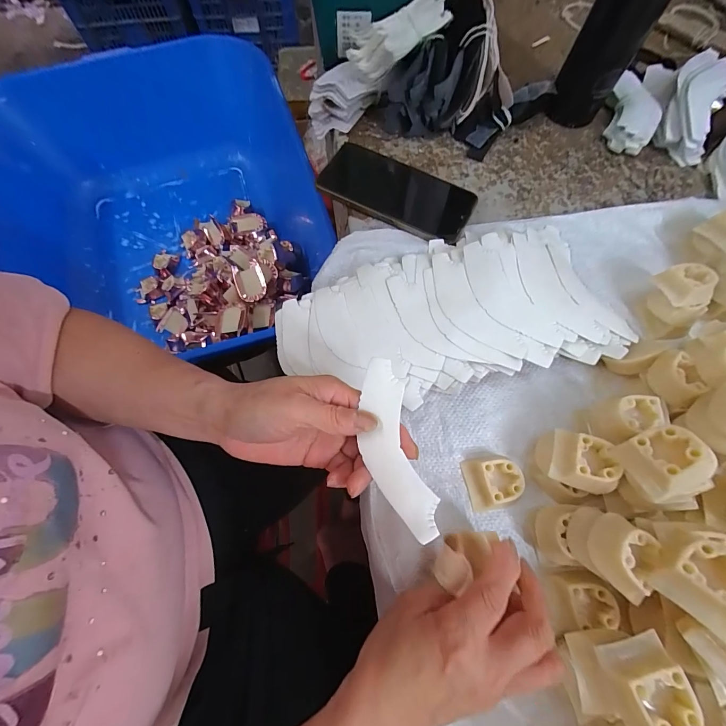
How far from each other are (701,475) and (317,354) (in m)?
0.27

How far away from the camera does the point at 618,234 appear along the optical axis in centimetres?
36.1

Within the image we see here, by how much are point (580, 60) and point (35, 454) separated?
0.61 m

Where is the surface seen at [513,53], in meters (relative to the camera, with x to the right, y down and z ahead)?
(0.211, -0.434, 0.478)

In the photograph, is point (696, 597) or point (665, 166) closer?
point (696, 597)

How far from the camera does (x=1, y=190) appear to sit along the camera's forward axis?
57.1 centimetres

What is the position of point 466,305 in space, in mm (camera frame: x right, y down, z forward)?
(91, -50, 299)

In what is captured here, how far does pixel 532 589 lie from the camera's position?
0.21 meters

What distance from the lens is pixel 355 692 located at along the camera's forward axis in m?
0.20

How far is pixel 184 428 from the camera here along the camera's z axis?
0.820 feet

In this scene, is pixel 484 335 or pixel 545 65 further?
pixel 545 65

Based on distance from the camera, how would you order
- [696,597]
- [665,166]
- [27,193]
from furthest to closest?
[27,193]
[665,166]
[696,597]

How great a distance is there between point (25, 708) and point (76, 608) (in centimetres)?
4.6

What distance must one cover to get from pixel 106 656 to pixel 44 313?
0.22 metres

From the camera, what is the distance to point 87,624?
0.20m

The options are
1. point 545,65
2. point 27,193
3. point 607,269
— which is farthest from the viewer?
point 27,193

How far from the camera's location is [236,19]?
4.287ft

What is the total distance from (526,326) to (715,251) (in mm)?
231

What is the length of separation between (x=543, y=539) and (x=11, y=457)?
32.4cm

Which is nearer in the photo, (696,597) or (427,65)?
(696,597)

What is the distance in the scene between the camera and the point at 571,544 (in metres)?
0.23

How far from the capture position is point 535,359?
0.938ft

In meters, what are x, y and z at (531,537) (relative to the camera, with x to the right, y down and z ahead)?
(0.128, 0.132, 0.259)
